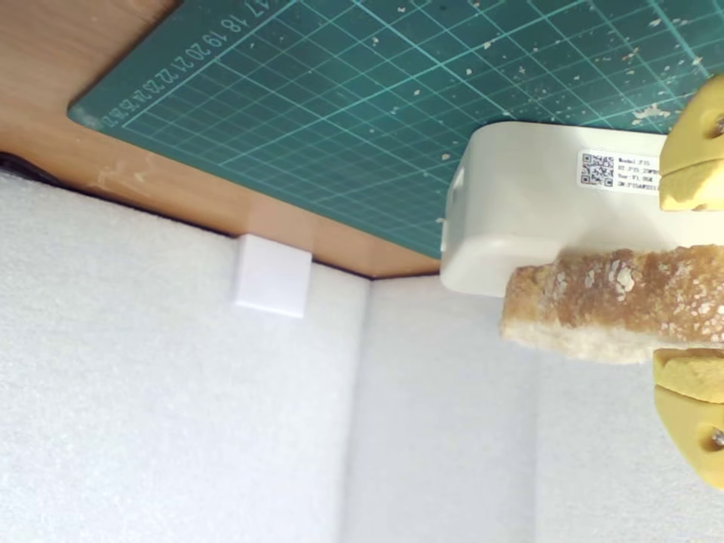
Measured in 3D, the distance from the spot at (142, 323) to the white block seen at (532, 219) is 331 millimetres.
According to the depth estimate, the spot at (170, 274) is 466 millimetres from the camera.
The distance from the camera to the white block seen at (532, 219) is 243 millimetres.
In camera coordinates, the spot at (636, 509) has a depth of 375 millimetres.
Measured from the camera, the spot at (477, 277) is 297 millimetres away.
